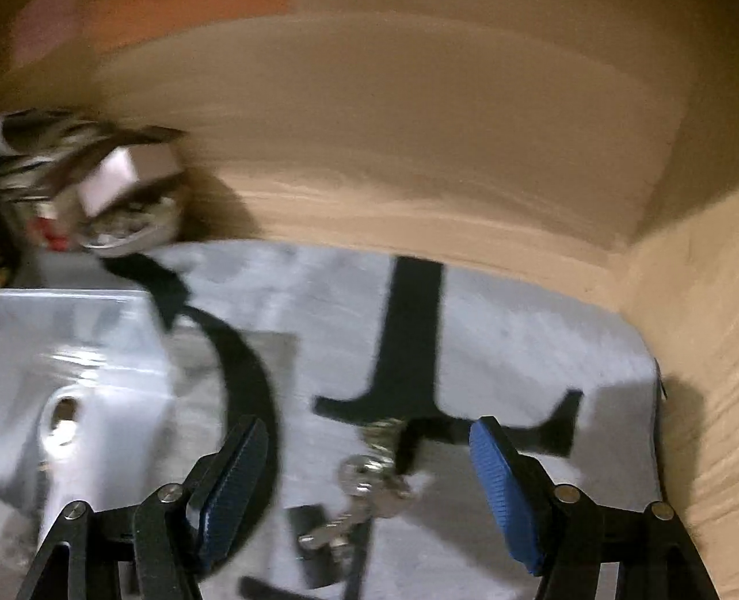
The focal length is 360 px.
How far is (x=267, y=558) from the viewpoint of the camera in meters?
0.13

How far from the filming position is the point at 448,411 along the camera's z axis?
0.631 ft

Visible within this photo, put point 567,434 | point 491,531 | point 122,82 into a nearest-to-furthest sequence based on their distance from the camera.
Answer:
point 491,531
point 567,434
point 122,82

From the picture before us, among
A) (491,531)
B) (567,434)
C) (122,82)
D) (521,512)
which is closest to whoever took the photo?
(521,512)

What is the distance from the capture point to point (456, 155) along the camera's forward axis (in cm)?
25.1

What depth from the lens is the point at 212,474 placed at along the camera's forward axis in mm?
72

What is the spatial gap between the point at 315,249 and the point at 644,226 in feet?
0.92

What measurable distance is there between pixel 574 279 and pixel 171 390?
1.117 ft

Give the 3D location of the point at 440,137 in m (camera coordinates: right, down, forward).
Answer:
(0.052, -0.122, 0.244)

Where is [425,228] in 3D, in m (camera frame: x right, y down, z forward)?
(0.048, -0.062, 0.300)

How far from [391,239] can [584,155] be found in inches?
7.12

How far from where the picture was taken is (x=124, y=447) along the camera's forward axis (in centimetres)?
15.5

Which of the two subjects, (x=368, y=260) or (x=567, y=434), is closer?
(x=567, y=434)

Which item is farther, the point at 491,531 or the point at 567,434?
the point at 567,434

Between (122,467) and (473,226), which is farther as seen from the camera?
(473,226)

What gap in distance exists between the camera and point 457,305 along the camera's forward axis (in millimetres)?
245

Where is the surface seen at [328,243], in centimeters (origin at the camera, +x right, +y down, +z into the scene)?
(-3.7, -5.2, 32.3)

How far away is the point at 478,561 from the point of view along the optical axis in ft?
0.43

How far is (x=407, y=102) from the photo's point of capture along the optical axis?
0.23 m

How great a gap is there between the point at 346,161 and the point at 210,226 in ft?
0.49

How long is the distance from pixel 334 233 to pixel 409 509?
23.5 cm

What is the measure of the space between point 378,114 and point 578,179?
0.16 meters

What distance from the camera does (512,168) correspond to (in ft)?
0.81
